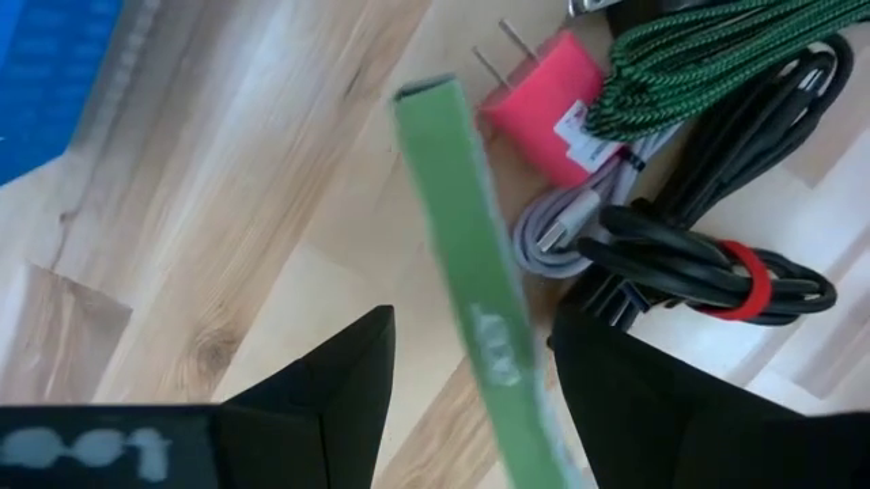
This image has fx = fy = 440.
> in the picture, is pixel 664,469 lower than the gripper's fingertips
Yes.
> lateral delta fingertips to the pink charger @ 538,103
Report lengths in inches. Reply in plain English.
For the fingers to line up with the pink charger @ 538,103, the hand should shift 0.8 in to the right.
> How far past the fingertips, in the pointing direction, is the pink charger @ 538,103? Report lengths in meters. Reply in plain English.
Looking down the gripper's axis, the fingertips are behind the pink charger @ 538,103 by 0.048 m.
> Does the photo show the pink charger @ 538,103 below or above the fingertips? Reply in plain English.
The pink charger @ 538,103 appears above the fingertips in the photo.
